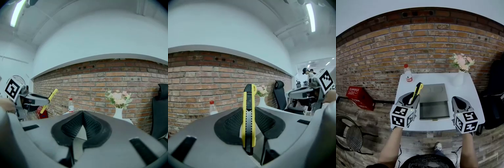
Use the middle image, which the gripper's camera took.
From where this photo was taken, how far away is the point at (205, 63)? Roughly is fine.
Answer: Somewhere near 34 centimetres.
Camera distance of the knife at (249, 120)? Roughly is fine.
Answer: 10 centimetres or so.
So how far away from us is the point at (281, 99) in this picture? Roughly is fine.
Answer: Estimated at 90 centimetres.
The point at (234, 43) or the point at (216, 49): which one is farther away from the camera?
Answer: The point at (234, 43) is deeper.
What depth would a depth sensor at the camera report for the point at (218, 77)? Roughly is fine.
Answer: I'd say 42 centimetres.
What depth would a depth sensor at the camera report for the point at (262, 39)? Roughly is fine.
Answer: 68 centimetres or so.
Distance, the point at (218, 77) to the knife at (249, 120)? Roughly is fine.
Answer: Best guess: 47 centimetres.
please estimate depth for the point at (258, 44)
Roughly is fine.
Answer: The depth is 60 centimetres.
